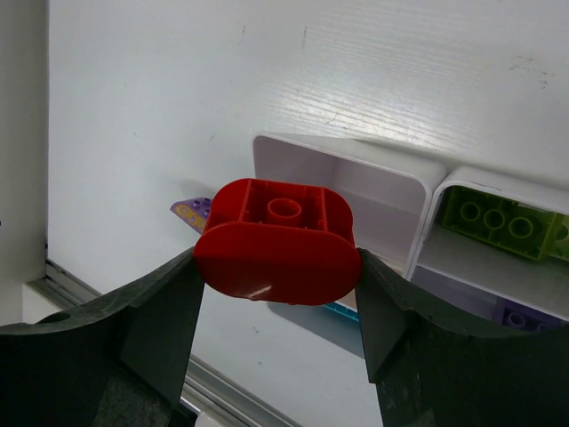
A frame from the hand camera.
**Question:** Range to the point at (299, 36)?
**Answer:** Roughly 300 millimetres.

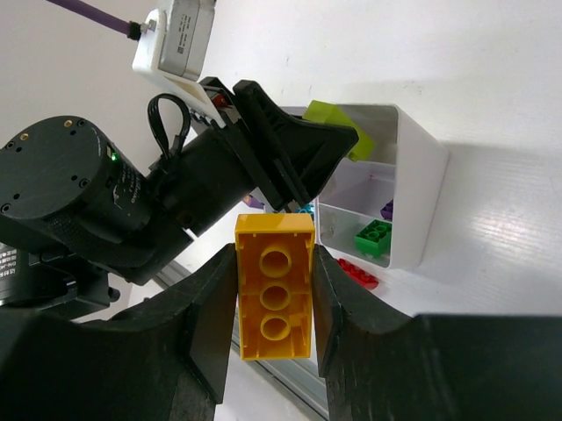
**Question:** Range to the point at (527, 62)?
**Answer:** Roughly 341 millimetres.

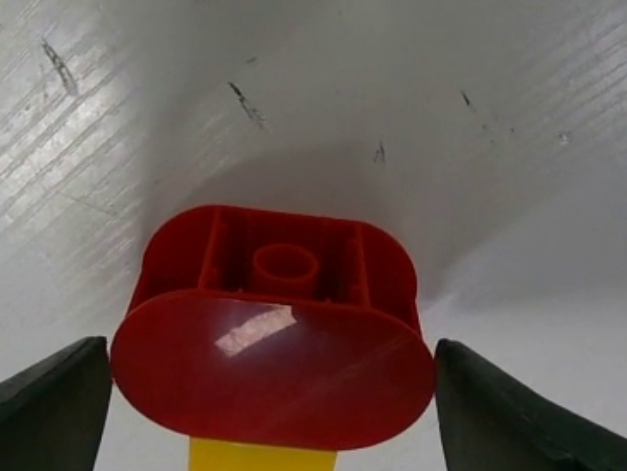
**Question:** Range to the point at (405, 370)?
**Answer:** Roughly 128 millimetres.

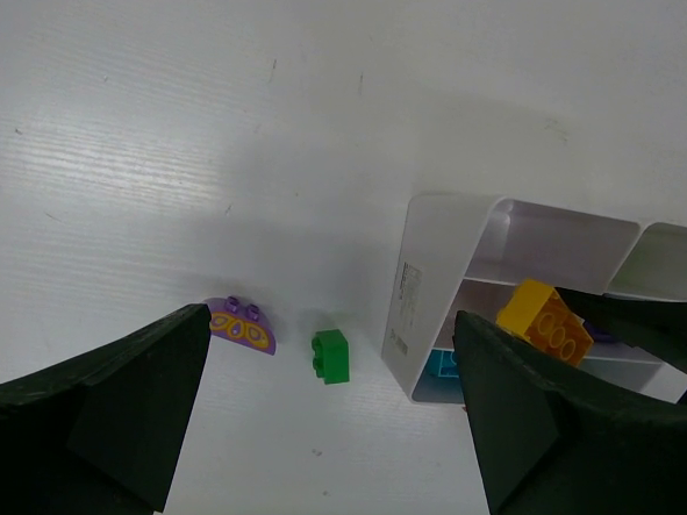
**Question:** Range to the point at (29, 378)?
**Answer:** Roughly 86 millimetres.

